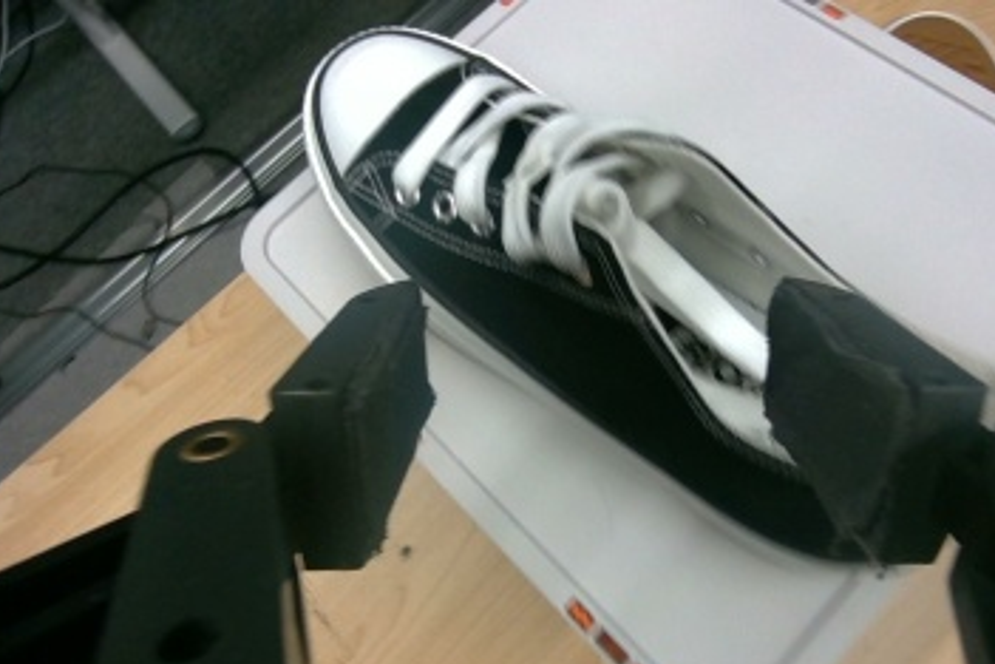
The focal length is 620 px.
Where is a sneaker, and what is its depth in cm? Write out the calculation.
Position in the image: (585, 245)
Opposite edges: (543, 384), (694, 148)
Span in pixels = √((694 − 543)² + (384 − 148)²) = 280 px
True span ≈ 8.3 cm
Distance = focal length × true span / span in pixels = 620 × 8.3 / 280 = 18.4 cm
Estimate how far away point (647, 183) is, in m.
0.183
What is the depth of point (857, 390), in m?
0.080
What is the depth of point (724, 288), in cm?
19.3
